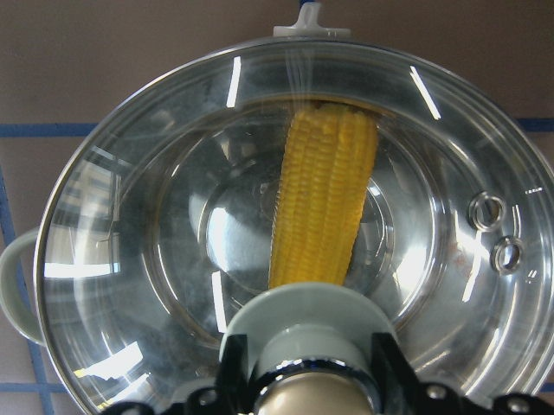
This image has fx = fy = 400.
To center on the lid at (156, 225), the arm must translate left.
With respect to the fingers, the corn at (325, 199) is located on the right.
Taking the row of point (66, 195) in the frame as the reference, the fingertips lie below it.
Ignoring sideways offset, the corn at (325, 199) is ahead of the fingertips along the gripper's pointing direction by 6.0 centimetres.
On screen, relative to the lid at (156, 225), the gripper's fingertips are lower.
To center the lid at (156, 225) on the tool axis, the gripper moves 8.4 centimetres left and 4.1 centimetres up.
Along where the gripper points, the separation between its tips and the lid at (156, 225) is 8.0 centimetres.
